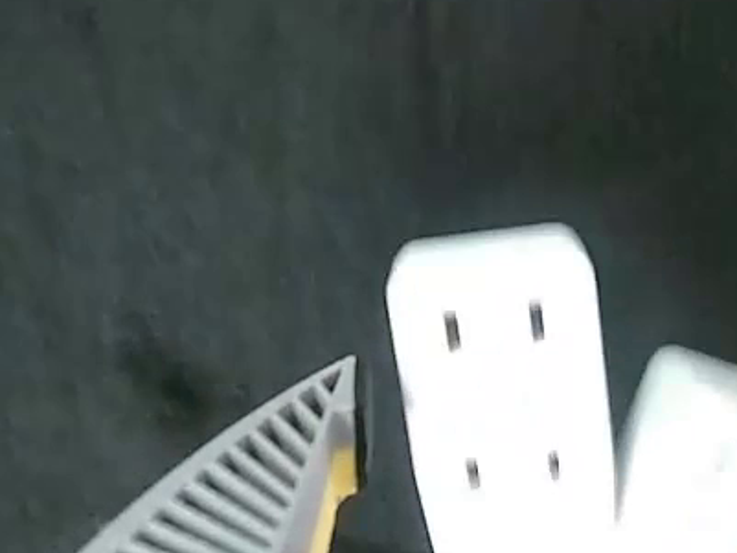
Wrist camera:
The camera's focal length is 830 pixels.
**Estimate depth: the spot at pixel (4, 287). A rough figure will do. Say it as you would aloud.**
fourteen centimetres

**Which object, the spot at pixel (241, 124) or the spot at pixel (54, 500), has more distance to the camera?**
the spot at pixel (54, 500)

**Order the spot at pixel (118, 502) and the spot at pixel (487, 125) by distance to the camera: which is closest?**
the spot at pixel (487, 125)

**Give the depth of the spot at pixel (127, 228) relative to the camera. A rough figure will do. Say it as you would aloud.**
thirteen centimetres

**What's the z-distance of the spot at pixel (374, 169) from the camera? A rough figure will do. Say it as you would aloud.**
thirteen centimetres

